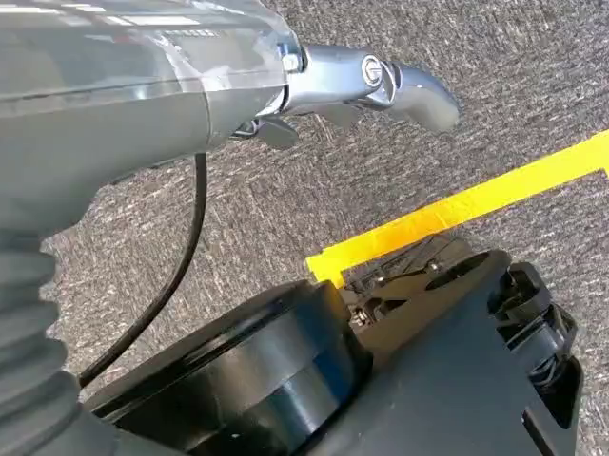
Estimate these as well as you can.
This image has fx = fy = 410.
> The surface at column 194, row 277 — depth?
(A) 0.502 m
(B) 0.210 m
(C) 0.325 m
A
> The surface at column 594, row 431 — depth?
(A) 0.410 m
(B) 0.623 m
A
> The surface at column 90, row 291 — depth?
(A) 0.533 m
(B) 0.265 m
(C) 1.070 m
A
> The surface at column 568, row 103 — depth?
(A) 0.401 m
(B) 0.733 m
A
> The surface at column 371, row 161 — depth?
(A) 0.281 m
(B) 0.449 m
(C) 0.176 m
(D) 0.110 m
B
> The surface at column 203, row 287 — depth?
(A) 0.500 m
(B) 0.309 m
A
